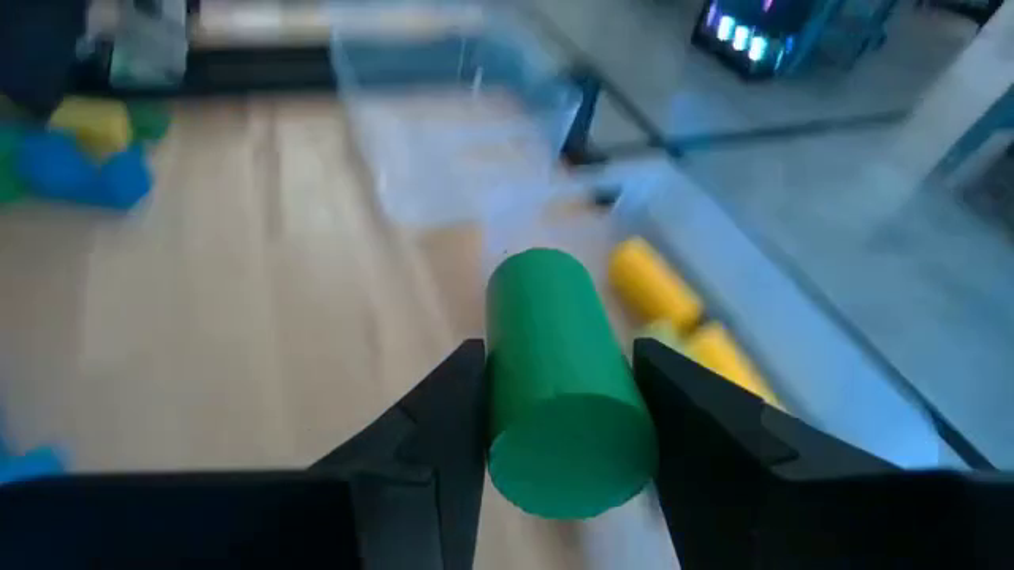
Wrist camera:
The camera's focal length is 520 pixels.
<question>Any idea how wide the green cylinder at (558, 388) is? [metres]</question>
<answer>Around 0.024 metres</answer>
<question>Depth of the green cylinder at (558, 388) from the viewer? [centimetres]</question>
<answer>Around 7.9 centimetres</answer>
